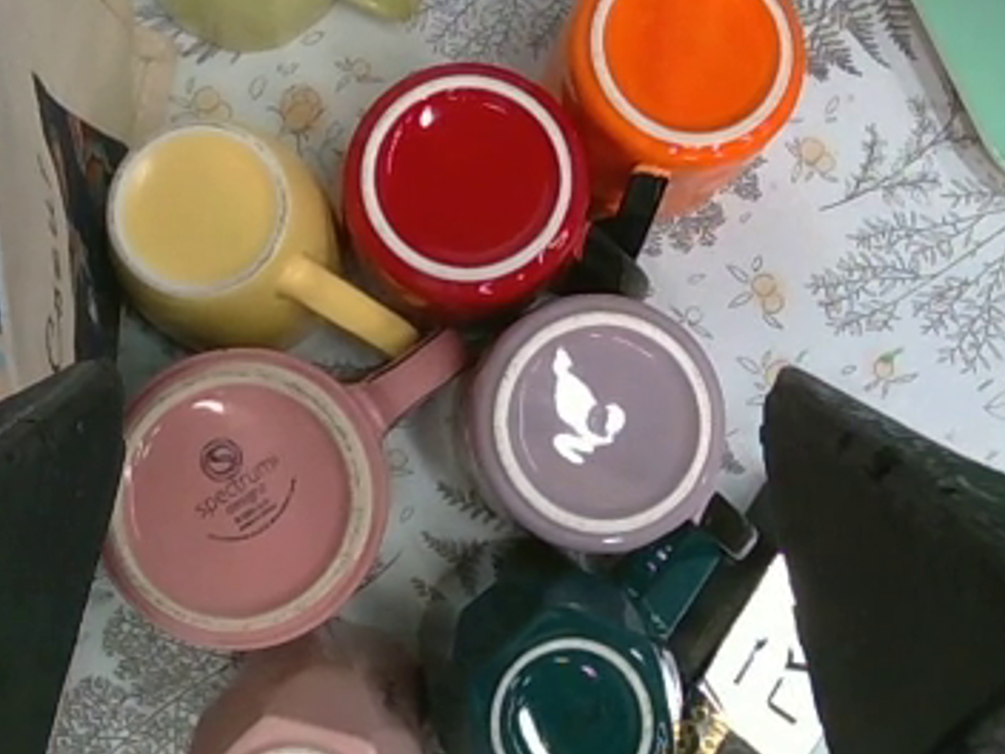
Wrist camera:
Question: Toward which side of the frame must the red mug at (x=466, y=189) be moved to get to the orange mug at (x=683, y=64)? Say left or right.
Answer: right

Question: If the robot picked up the yellow mug at (x=221, y=218), which horizontal direction would it need to carry it to reach the red mug at (x=466, y=189)?
Answer: right

Question: Is the red mug at (x=466, y=189) less wide than 15 centimeters? Reply YES or NO.
Answer: YES

Question: For moving the orange mug at (x=683, y=64) to the yellow mug at (x=221, y=218), state the direction in the image: up or down.
Answer: down

Question: To be placed on the orange mug at (x=683, y=64), does the red mug at (x=466, y=189) have to go down or up in the frame?
Answer: up

